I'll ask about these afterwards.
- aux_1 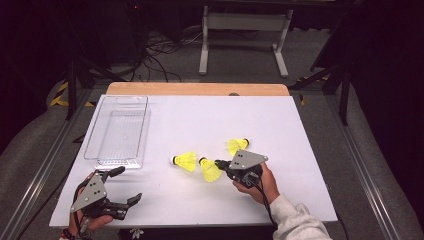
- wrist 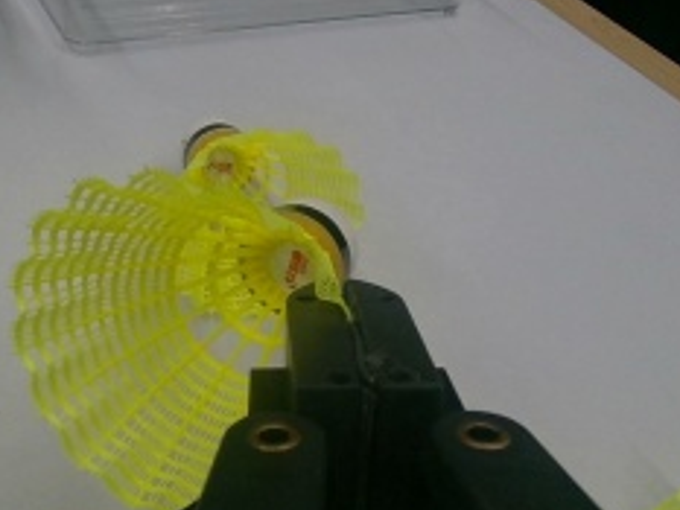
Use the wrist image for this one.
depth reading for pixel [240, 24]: 0.348 meters
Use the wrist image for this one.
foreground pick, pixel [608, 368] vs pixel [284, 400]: Pixel [284, 400]
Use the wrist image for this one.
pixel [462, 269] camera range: 0.253 meters
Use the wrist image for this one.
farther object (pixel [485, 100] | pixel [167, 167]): Pixel [485, 100]
